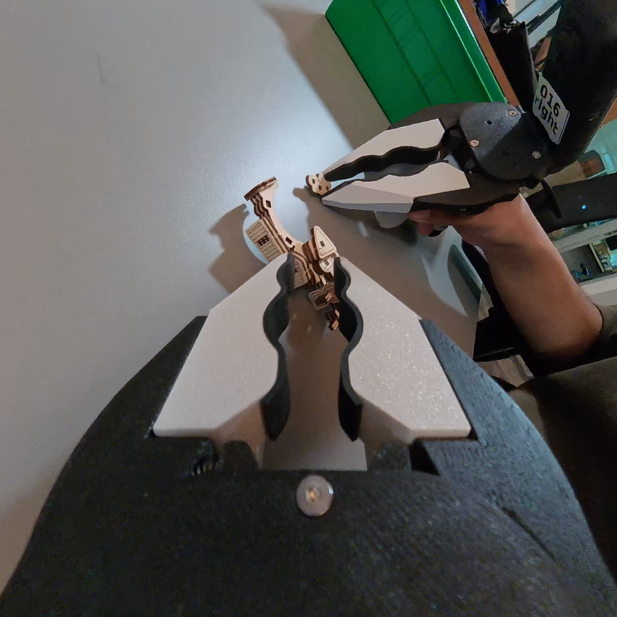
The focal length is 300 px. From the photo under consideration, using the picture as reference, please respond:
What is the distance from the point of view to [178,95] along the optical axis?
0.165 metres

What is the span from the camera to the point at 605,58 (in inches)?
5.27

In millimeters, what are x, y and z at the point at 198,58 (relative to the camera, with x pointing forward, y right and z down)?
(182, -67, -156)

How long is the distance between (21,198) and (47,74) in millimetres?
61

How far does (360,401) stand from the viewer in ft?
0.234

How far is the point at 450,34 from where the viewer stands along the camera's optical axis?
28.3 centimetres

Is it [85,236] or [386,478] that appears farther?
[85,236]

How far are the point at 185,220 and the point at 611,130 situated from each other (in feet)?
19.985

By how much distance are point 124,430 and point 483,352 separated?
496 millimetres

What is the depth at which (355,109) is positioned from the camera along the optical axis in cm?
31.1

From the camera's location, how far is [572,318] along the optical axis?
0.314 m

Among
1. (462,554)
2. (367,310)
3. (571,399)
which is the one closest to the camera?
(462,554)

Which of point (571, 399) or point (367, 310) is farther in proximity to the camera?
point (571, 399)

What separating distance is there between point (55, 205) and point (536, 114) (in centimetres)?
29.0

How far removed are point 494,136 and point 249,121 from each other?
0.569ft

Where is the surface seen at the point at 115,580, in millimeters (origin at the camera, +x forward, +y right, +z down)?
(45, -26, 37)

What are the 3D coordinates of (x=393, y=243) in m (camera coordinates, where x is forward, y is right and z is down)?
(0.281, 0.082, -0.062)

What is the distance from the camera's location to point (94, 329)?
0.371ft

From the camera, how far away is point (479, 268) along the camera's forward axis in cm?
39.5

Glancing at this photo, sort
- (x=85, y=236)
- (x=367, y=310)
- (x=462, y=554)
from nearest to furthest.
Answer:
(x=462, y=554), (x=367, y=310), (x=85, y=236)

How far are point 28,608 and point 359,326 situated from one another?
8.0cm

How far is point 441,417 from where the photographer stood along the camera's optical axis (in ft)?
0.221

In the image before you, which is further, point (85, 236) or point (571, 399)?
point (571, 399)
